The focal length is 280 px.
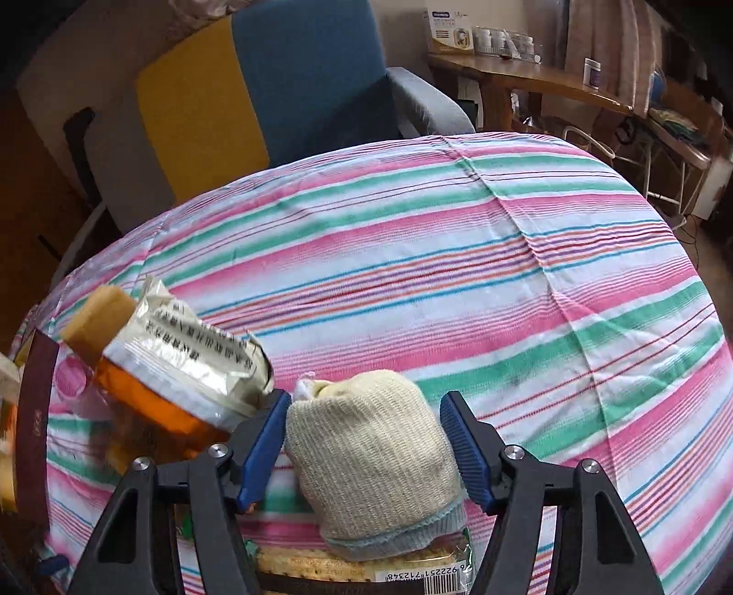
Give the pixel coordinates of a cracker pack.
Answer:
[361, 574]

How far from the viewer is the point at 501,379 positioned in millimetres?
122

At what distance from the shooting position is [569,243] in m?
0.15

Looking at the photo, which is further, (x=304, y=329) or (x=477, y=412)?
(x=304, y=329)

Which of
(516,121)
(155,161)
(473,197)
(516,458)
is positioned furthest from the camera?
(155,161)

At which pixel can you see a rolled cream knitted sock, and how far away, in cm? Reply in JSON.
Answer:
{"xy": [374, 462], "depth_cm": 8.9}

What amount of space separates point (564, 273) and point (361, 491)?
164 mm

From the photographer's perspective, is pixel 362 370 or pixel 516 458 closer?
pixel 516 458

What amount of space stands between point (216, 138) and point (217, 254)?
68.9cm

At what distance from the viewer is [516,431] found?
108mm

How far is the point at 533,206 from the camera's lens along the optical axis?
0.17 meters

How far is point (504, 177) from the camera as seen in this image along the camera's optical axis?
0.20m

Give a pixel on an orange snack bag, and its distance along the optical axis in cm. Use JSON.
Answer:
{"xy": [179, 384], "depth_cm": 10.0}

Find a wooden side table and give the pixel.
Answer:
[526, 77]

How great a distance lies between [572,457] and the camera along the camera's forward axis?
0.09m

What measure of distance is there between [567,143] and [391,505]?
0.39m

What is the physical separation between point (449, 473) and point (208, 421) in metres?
0.10

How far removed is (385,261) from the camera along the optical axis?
0.559 feet

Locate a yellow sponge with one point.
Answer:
(98,314)

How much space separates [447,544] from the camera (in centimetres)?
8.7

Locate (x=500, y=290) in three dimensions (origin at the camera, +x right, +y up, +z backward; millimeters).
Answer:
(76, 18, -146)

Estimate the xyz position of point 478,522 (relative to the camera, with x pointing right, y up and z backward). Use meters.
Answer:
(0.048, -0.086, -0.091)
